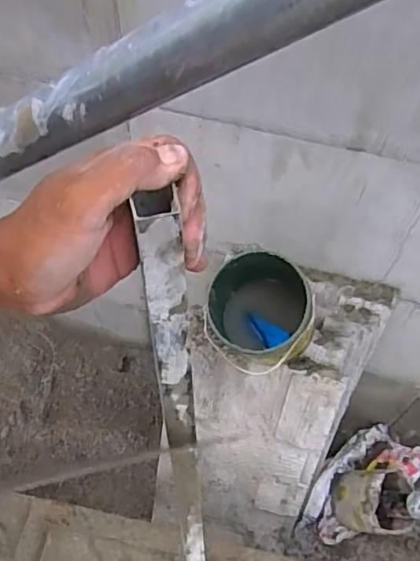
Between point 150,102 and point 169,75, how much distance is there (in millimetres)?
34

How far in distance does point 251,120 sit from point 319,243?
0.298 metres

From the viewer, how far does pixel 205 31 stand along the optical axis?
320 millimetres

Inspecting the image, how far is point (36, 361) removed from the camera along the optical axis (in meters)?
1.745

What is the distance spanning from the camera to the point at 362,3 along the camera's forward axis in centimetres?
29.0

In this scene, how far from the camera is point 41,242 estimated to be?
30.7 centimetres

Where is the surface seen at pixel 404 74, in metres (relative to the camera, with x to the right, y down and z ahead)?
(0.243, -0.256, 0.742)

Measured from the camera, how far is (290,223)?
3.436ft

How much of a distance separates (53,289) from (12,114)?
0.182 meters

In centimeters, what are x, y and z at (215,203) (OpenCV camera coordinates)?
(0.7, -13.7, 104.6)

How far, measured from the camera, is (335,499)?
146.2 centimetres

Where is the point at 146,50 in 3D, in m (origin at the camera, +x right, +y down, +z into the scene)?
(-0.039, -0.137, 0.349)

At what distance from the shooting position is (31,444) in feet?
5.247

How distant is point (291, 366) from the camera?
1.068 meters

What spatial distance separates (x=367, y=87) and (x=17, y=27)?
51.5cm

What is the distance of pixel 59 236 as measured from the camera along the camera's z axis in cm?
30.5

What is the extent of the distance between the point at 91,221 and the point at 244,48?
0.126 meters

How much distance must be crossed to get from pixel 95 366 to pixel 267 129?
1.077 meters
